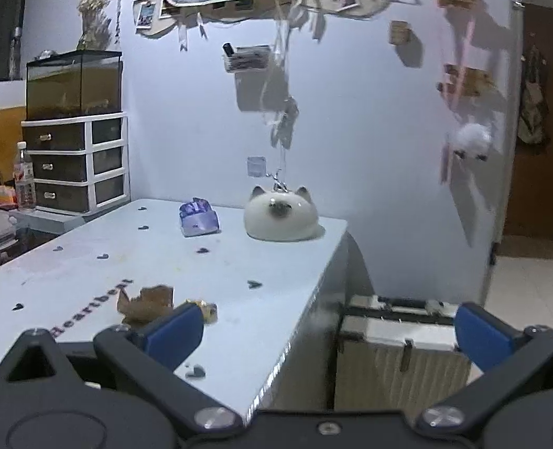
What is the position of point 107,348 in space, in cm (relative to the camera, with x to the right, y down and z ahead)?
(-4.1, 2.9, 8.3)

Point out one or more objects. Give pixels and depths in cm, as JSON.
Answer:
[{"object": "brown scrap", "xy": [146, 303], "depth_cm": 55.6}]

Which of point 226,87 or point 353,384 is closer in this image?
point 353,384

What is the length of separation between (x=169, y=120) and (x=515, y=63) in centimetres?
101.0

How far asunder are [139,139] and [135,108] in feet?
0.332

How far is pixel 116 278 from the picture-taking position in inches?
28.95

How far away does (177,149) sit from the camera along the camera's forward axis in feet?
3.867

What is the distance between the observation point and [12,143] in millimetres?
1284

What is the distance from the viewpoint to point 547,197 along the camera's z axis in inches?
102.32

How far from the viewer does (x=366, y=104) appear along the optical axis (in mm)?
951

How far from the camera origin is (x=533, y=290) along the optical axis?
2.034 metres

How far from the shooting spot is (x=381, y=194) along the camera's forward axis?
1.008m

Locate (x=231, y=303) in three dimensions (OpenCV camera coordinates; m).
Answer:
(-0.078, 0.134, 0.655)

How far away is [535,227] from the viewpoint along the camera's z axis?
106.61 inches

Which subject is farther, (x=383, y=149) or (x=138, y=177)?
(x=138, y=177)

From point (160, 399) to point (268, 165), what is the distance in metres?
1.049

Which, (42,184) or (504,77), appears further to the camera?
(42,184)

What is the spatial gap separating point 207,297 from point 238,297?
0.054 m
